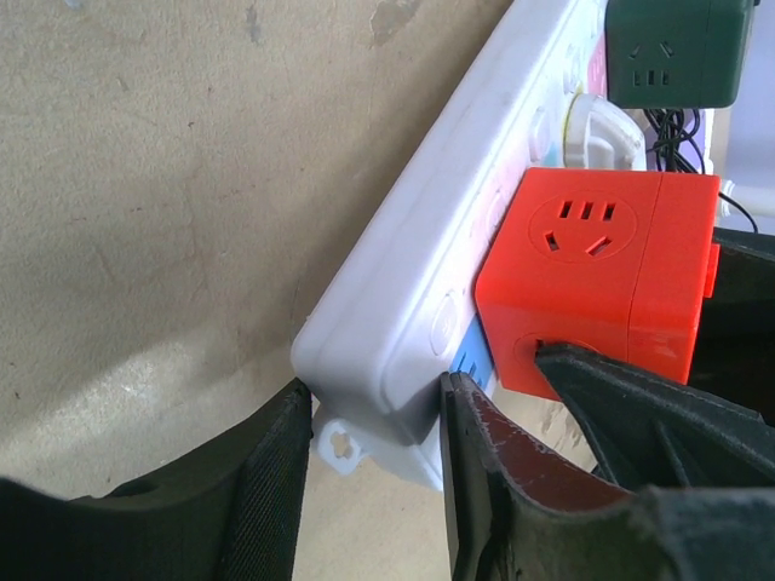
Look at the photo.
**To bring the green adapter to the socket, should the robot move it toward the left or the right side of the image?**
left

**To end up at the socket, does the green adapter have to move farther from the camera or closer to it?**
closer

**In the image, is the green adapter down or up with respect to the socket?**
up

